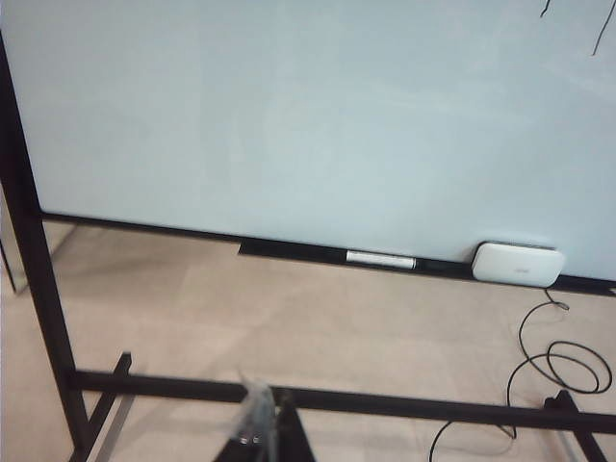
Prompt: How far into the scene is the whiteboard at pixel column 290, row 126, counting from the camera? Give it in cm.
Response: 57.8 cm

Prompt: What's the z-distance of the eraser box at pixel column 517, row 265 from the camera? Give it in cm.
Response: 65.7 cm

Prompt: Which one's further back, the spot at column 119, row 237 or the spot at column 318, row 386?
Response: the spot at column 119, row 237

Prompt: So which is further, the spot at column 346, row 432 or the spot at column 362, row 196?
Response: the spot at column 346, row 432

